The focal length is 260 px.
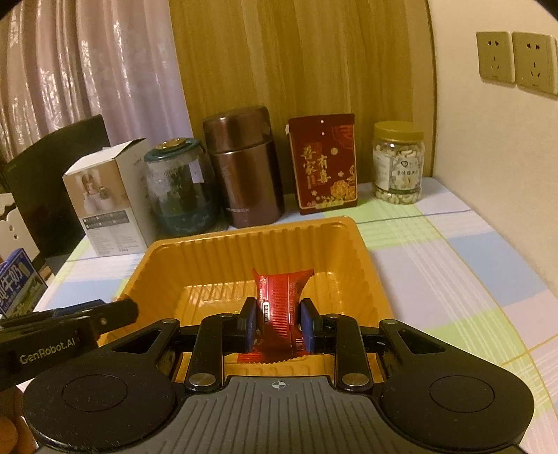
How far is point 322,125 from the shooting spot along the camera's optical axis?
0.368 metres

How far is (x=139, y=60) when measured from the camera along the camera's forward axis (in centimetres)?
96.1

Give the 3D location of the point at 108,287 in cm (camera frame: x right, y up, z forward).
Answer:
(-28.2, -7.6, 36.1)

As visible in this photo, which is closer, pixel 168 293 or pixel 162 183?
pixel 168 293

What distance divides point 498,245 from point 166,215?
557 mm

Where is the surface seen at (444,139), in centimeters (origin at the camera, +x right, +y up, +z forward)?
(35.7, 22.1, 44.8)

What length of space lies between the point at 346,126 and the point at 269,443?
1.359 ft

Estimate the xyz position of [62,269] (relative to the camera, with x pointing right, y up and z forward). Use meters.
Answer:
(-0.468, -0.059, 0.420)

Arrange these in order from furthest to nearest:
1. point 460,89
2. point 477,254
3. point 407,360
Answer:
1. point 460,89
2. point 477,254
3. point 407,360

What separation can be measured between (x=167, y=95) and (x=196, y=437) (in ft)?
4.698

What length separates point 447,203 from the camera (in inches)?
16.80

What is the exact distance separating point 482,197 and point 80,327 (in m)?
0.562

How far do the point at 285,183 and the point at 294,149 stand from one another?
11.2 centimetres

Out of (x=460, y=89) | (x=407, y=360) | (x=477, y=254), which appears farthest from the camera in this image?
(x=460, y=89)

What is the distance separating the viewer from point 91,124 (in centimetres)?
62.6

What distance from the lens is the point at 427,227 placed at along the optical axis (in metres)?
0.379

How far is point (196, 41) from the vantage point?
1.139ft

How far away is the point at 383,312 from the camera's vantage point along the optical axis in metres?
0.192

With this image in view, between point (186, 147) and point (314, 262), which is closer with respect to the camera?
point (314, 262)

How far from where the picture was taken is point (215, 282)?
346 millimetres

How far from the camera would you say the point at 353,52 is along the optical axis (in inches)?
14.80

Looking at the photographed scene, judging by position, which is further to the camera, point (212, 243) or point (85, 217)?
point (85, 217)

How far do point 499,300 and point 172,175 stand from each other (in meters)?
0.502
